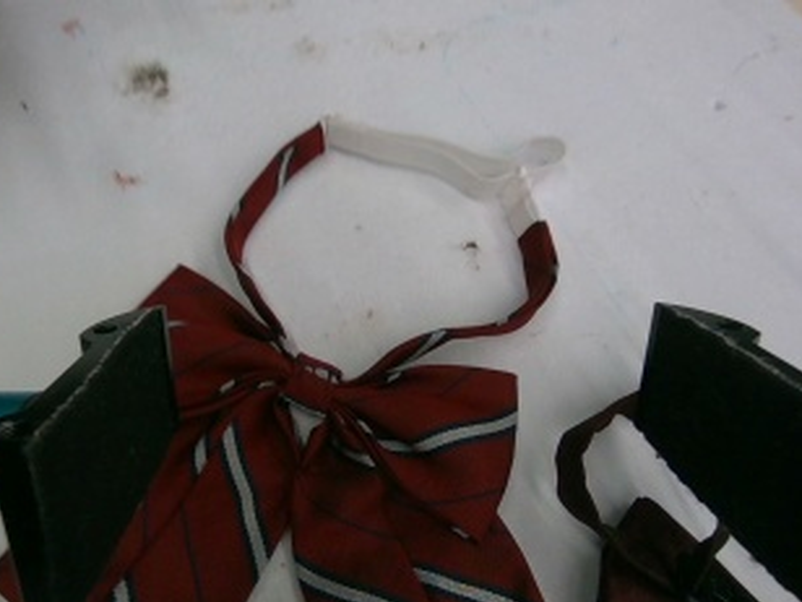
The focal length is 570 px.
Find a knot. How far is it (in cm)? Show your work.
Pixel: (311, 387)
Opposite edges: (289, 376), (332, 394)
Size in the image = sqrt((332 - 289)^2 + (394 - 376)^2) = 47 px
Real size: about 1.5 cm
Depth = focal length * real size / size in the image = 570 * 1.5 / 47 = 18.2 cm
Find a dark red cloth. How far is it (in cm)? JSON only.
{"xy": [381, 488], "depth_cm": 16.7}
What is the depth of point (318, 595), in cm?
15.6
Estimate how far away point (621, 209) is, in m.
0.23
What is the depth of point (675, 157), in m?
0.25
